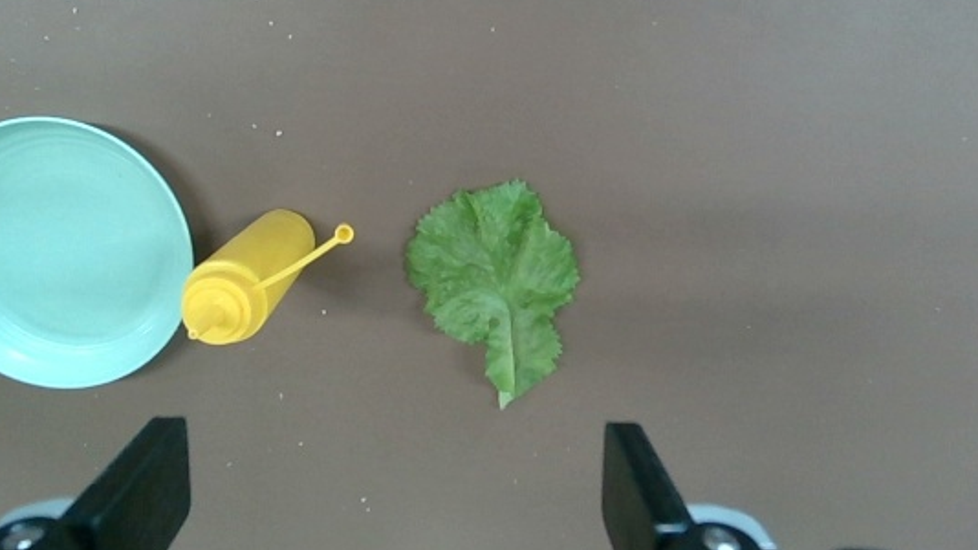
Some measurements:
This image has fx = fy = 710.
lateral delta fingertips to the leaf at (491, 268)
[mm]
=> 44 mm to the right or so.
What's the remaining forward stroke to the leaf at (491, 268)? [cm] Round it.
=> Approx. 35 cm.
